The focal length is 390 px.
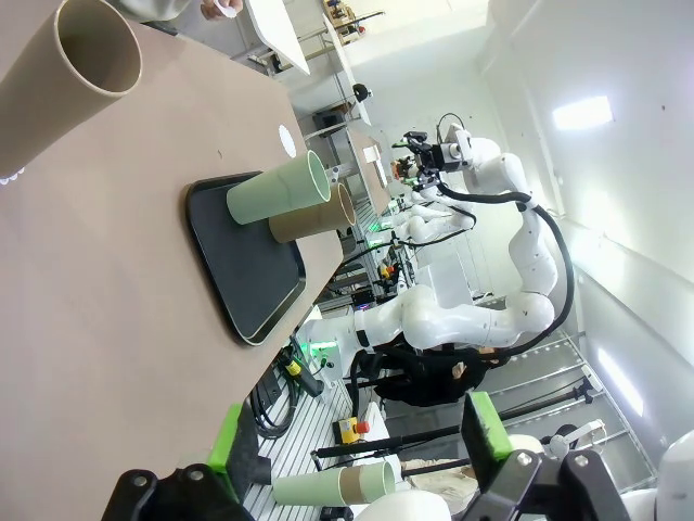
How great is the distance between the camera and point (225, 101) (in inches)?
28.23

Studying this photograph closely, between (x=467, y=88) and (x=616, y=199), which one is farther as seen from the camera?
(x=467, y=88)

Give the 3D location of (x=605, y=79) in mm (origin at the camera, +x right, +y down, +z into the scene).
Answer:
(1740, -1225, 1992)

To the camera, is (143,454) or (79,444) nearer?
(79,444)

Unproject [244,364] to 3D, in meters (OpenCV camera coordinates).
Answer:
(-0.146, 0.147, 0.551)

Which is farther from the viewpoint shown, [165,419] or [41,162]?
[165,419]

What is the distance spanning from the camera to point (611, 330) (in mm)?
3169

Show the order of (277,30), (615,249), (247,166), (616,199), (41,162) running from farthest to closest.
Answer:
(615,249) > (616,199) > (277,30) > (247,166) > (41,162)

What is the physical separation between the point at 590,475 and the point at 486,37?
4660 millimetres

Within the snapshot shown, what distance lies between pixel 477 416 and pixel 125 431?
0.34 m

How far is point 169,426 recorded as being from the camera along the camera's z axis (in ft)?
1.22

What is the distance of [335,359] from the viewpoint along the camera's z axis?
1.12 meters

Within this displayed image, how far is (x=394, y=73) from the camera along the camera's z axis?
426.2cm

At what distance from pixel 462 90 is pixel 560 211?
6.966ft

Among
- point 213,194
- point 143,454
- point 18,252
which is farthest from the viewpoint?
point 213,194

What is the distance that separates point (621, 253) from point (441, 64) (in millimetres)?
3127

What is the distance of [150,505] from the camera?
0.269 ft

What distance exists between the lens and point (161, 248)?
0.45 metres

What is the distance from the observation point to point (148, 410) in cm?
35.1

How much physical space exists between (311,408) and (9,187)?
931 mm

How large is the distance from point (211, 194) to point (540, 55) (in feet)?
11.18

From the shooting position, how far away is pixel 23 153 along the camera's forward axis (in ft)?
0.72

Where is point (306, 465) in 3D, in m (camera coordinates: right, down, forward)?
(-0.096, 0.510, 0.905)
